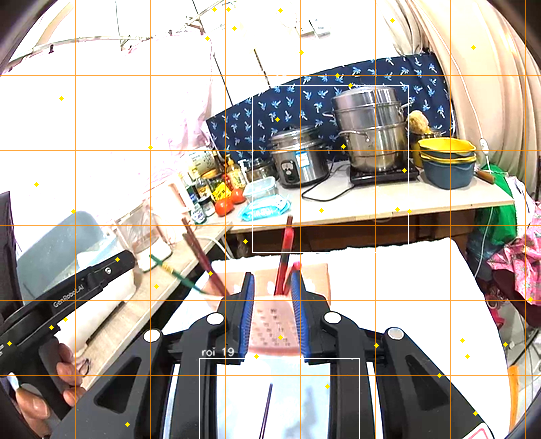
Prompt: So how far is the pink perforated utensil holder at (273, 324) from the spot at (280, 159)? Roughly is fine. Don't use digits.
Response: Seventy-seven centimetres.

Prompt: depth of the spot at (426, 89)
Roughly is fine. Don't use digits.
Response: Sixty-three centimetres.

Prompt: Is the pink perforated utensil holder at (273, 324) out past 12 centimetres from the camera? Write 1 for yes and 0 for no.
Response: 1

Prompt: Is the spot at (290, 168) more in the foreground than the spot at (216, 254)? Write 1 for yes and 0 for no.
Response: 0

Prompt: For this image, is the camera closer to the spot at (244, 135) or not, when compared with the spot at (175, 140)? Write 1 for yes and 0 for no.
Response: 0

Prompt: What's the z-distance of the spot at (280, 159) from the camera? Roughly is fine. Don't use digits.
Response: Ninety centimetres.

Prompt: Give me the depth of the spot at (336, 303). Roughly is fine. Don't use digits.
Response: Thirty-seven centimetres.

